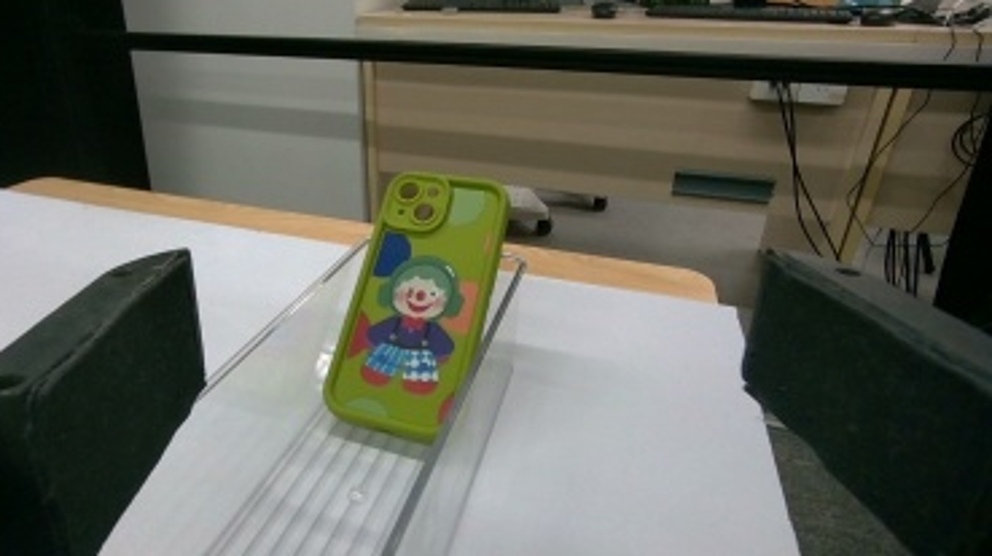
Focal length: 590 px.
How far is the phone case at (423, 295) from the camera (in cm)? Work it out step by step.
Real size ≈ 15.0 cm
Edges: (380, 429), (462, 178)
Apparent size = √((462 − 380)² + (429 − 178)²) = 264 px
Distance from the camera = focal length × real size / apparent size = 590 × 15.0 / 264 = 33.5 cm
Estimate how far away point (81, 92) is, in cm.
153.9
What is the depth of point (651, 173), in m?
1.419
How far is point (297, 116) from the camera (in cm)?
166.4
